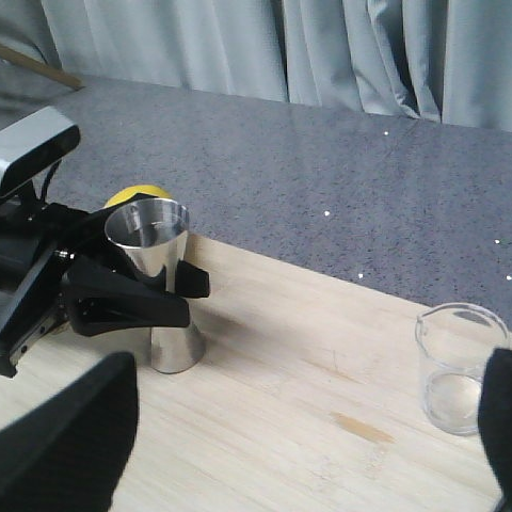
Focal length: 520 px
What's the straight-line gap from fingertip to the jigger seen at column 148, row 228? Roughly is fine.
23 cm
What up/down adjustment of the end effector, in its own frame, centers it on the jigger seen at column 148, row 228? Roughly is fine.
down 3 cm
